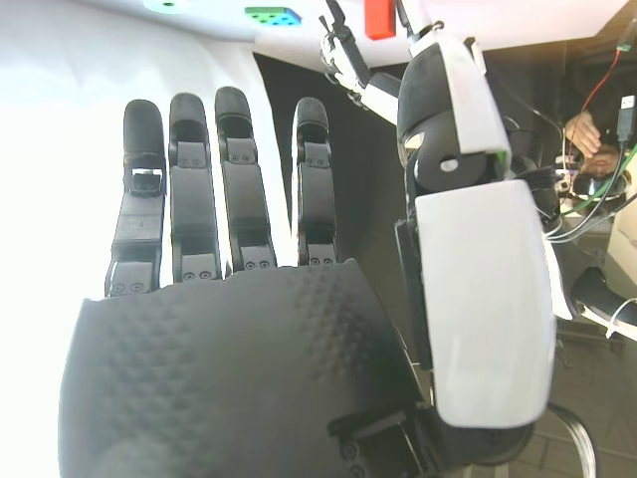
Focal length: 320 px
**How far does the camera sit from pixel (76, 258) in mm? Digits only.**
379

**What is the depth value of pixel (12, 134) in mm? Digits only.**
331

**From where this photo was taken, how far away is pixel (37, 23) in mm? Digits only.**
350

